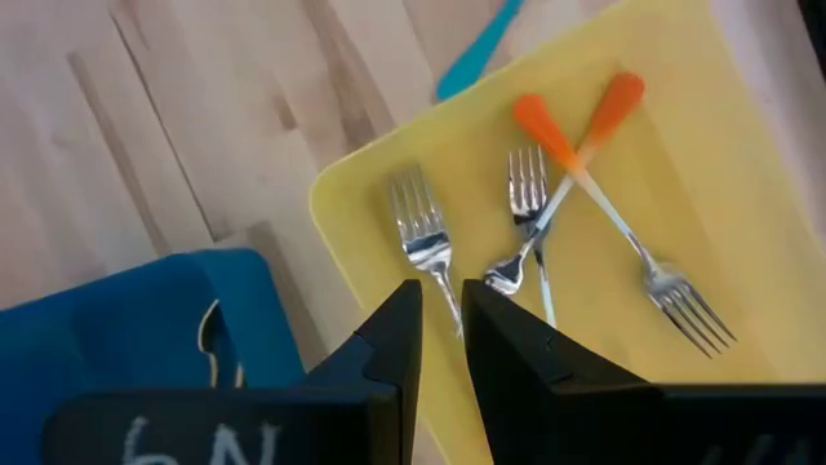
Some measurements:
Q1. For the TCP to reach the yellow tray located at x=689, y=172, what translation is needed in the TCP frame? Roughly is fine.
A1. right: 6 inches, up: 0 inches, forward: 5 inches

